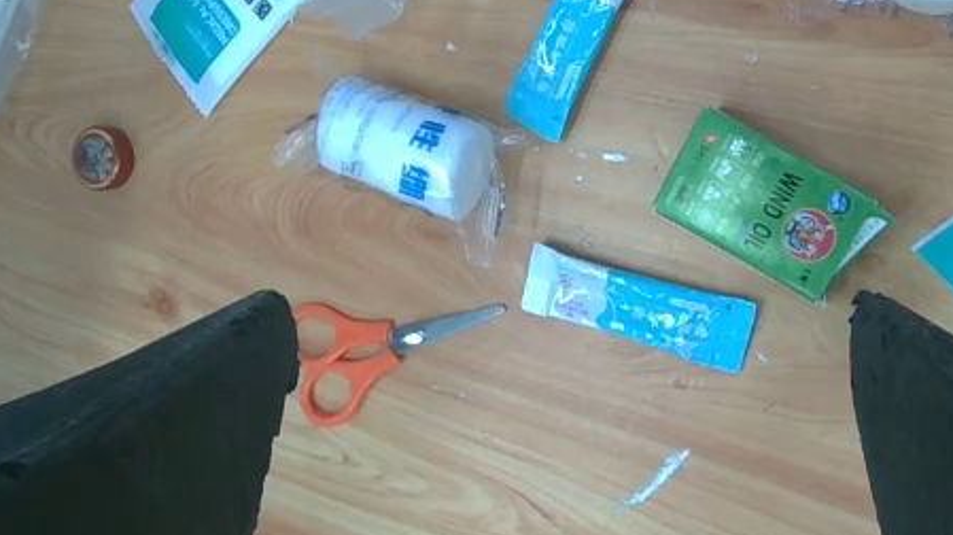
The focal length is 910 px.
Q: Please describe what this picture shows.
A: The picture shows a pair of scissors, a white roll in clear wrapping, a box labelled "WIND OIL", several packets and a small round object, with dark gripper fingers at the left and right edges.
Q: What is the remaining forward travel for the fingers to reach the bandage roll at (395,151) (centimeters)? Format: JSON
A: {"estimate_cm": 11.5}
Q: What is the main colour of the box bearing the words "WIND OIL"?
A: Predominantly green
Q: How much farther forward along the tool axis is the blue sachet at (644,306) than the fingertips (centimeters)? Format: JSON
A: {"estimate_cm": 8.0}
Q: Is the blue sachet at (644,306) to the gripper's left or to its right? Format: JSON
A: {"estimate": "right"}
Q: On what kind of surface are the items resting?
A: The items are resting on a surface with a wood-grain appearance.
